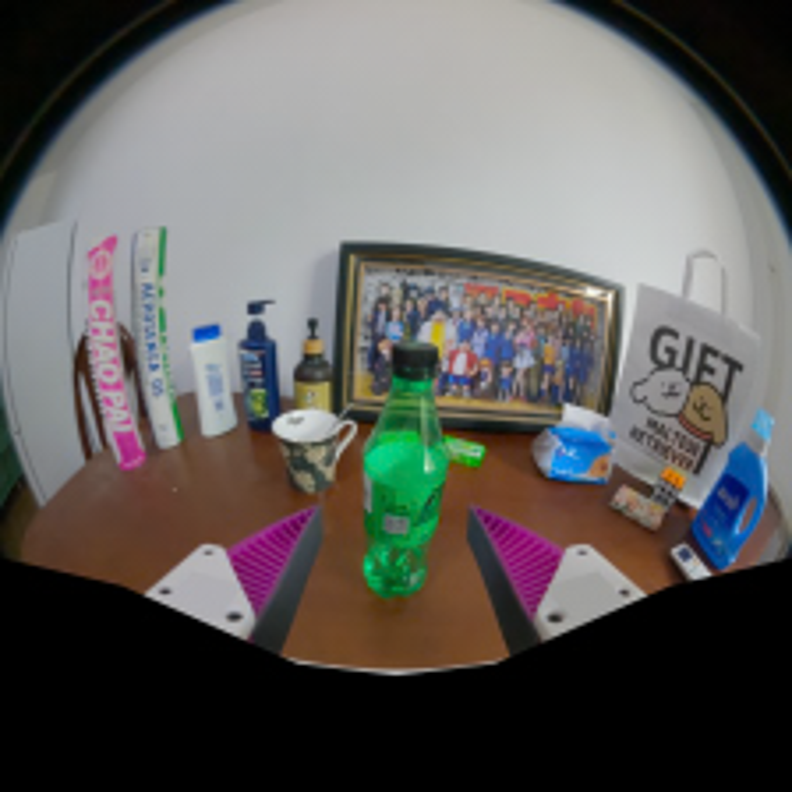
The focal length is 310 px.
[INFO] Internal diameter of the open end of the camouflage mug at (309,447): 9 cm
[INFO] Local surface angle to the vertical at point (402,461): 26 deg
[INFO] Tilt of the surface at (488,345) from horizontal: 79 deg
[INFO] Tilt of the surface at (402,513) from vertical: 3 deg
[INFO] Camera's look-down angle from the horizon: 22 deg
